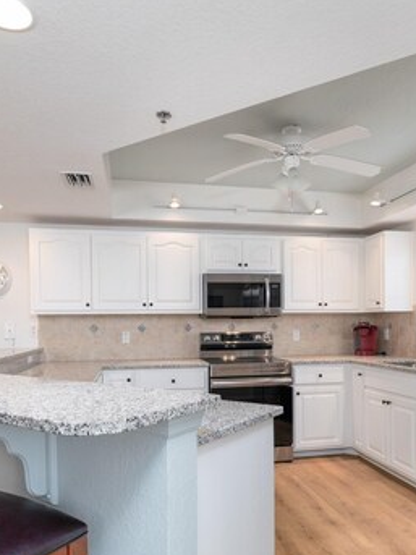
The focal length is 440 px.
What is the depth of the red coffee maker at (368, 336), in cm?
454.3
